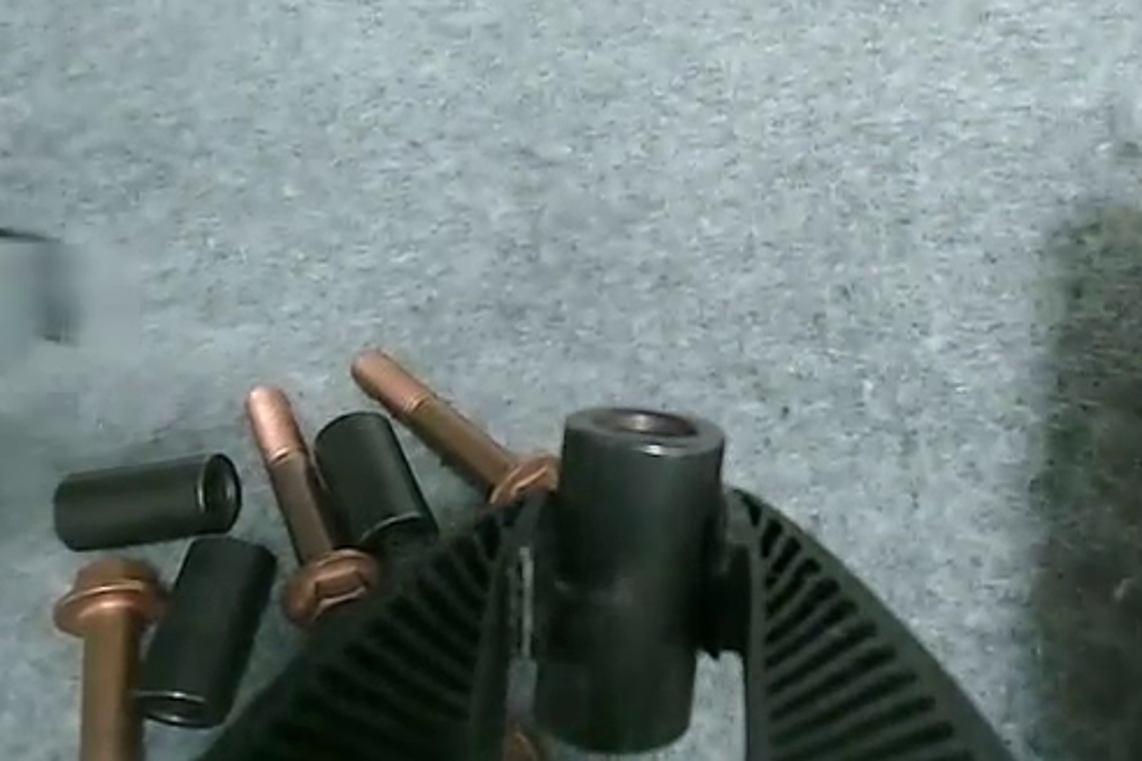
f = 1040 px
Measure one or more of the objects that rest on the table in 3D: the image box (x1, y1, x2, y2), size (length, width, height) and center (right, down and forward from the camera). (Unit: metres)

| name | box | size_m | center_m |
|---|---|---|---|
| copper bolt | [246, 387, 378, 626] | [0.068, 0.018, 0.015] | [-0.059, 0.024, 0.237] |

